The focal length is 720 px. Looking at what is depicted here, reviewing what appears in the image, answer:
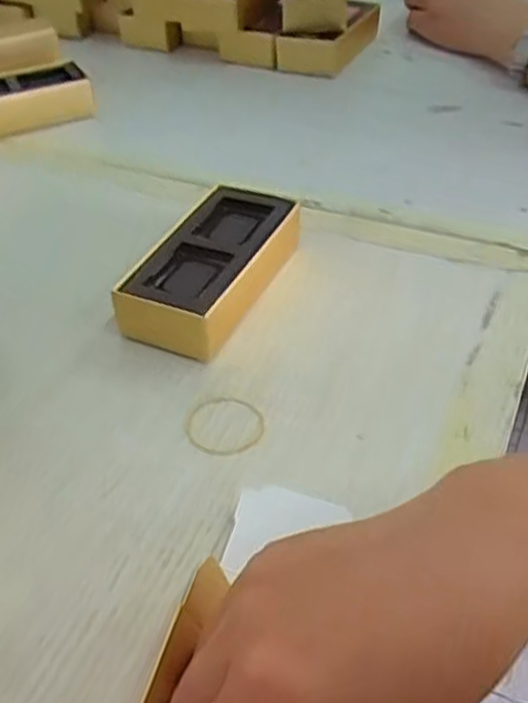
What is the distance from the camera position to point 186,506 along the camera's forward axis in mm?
301

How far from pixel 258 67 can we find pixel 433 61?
0.16 meters

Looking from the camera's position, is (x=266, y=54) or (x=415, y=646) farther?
(x=266, y=54)

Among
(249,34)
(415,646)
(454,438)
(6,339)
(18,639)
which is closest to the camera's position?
(415,646)

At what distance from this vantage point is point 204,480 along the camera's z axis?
1.017ft

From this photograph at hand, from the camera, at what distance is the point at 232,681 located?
0.631 ft

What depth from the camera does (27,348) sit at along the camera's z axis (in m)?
0.38

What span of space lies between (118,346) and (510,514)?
0.720 feet

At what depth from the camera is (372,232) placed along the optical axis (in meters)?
0.44

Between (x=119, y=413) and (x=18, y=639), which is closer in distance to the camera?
(x=18, y=639)

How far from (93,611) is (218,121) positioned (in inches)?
18.92

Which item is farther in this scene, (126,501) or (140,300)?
(140,300)

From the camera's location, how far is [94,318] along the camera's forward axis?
0.38m

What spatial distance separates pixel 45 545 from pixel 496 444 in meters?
0.20

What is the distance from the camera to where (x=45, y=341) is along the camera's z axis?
14.82 inches

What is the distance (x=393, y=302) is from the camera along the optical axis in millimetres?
395

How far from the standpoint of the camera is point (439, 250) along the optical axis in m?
0.43

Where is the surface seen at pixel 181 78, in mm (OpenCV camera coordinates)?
(-75, -251, 651)

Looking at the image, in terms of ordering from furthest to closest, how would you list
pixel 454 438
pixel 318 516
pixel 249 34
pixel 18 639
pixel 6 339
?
pixel 249 34 → pixel 6 339 → pixel 454 438 → pixel 318 516 → pixel 18 639

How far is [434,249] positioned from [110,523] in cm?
24.7

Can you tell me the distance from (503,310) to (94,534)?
0.23 metres

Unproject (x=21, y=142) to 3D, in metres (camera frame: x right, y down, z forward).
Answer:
(-0.186, -0.161, 0.541)

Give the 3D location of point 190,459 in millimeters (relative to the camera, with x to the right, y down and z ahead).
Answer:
(-32, 47, 319)
